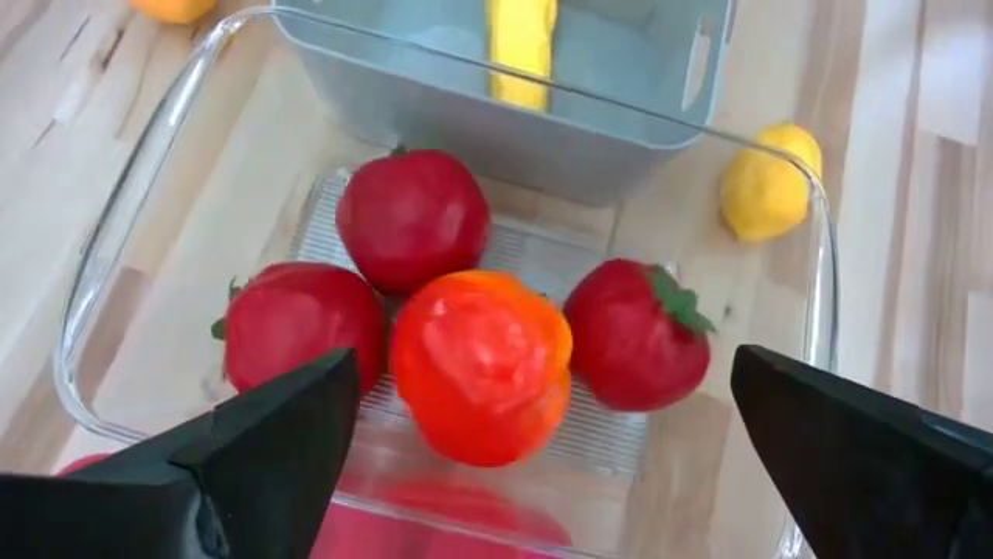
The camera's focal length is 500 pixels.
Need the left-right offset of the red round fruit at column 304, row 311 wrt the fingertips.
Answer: 8.6 cm left
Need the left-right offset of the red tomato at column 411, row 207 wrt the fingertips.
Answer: 4.7 cm left
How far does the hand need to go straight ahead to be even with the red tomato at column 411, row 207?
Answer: 10.4 cm
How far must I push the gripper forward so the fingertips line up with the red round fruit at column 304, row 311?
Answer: 8.0 cm
